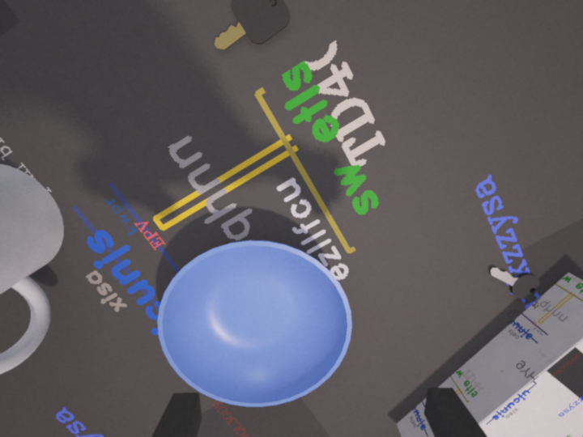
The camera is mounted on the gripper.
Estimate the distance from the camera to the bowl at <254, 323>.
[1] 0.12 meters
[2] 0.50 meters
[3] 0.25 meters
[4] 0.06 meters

3

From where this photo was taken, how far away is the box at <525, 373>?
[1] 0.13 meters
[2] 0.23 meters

2

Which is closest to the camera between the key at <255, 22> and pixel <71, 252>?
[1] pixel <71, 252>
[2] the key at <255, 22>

2

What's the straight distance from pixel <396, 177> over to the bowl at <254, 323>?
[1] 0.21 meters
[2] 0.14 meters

2

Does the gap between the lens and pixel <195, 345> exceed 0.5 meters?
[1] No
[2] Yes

1

